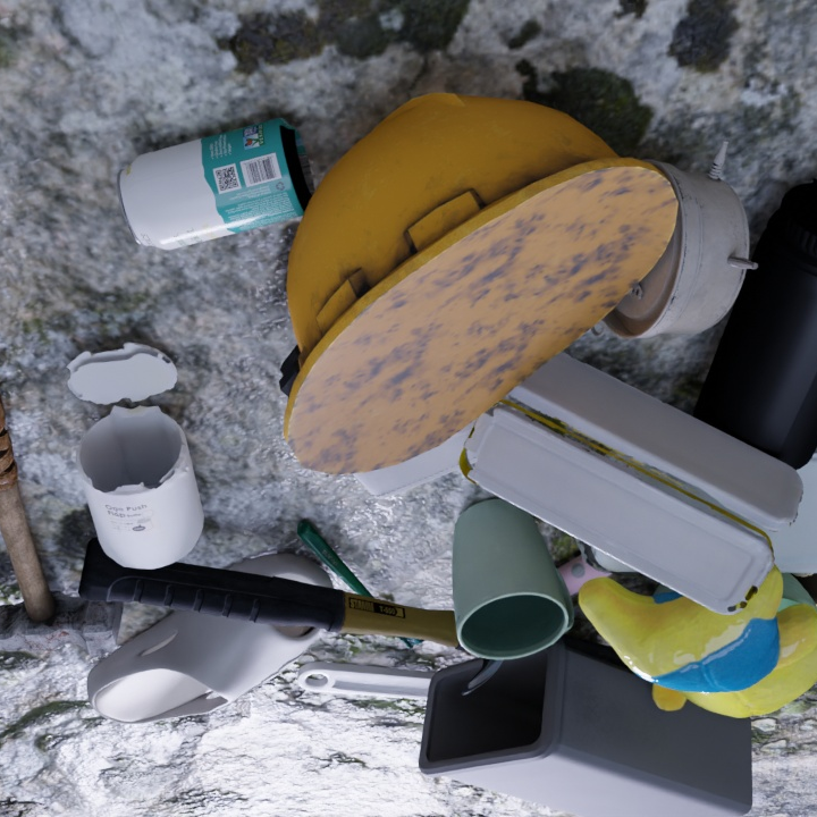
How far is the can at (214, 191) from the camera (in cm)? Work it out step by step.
Opposite edges: (124, 210), (307, 164)
Real size ≈ 10.6 cm
Apparent size = √((307 − 124)² + (210 − 164)²) = 189 px
Focal length ≈ 1040 px
Distance from the camera = focal length × real size ÷ apparent size = 1040 × 10.6 ÷ 189 = 58.3 cm
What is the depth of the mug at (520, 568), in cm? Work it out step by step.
Opposite edges: (498, 498), (498, 660)
Real size ≈ 12.6 cm
Apparent size = 660 − 498 = 162 px
Distance from the camera = focal length × real size ÷ apparent size = 1040 × 12.6 ÷ 162 = 80.9 cm
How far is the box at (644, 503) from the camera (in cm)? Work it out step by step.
Opposite edges: (481, 416), (772, 562)
Real size ≈ 21.1 cm
Apparent size = √((772 − 481)² + (562 − 416)²) = 326 px
Distance from the camera = focal length × real size ÷ apparent size = 1040 × 21.1 ÷ 326 = 67.3 cm
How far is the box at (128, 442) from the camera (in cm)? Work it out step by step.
Opposite edges: (115, 349), (155, 568)
Real size ≈ 15.1 cm
Apparent size = √((155 − 115)² + (568 − 349)²) = 223 px
Distance from the camera = focal length × real size ÷ apparent size = 1040 × 15.1 ÷ 223 = 70.4 cm
